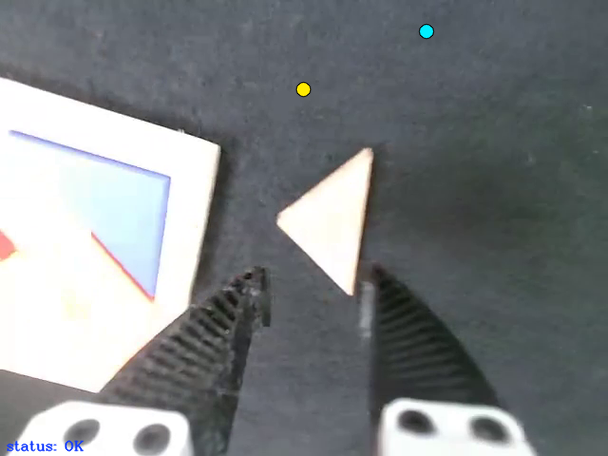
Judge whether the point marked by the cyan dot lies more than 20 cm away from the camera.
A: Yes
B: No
B
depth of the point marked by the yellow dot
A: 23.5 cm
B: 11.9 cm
B
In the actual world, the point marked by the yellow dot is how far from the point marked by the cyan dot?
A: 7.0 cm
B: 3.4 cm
B
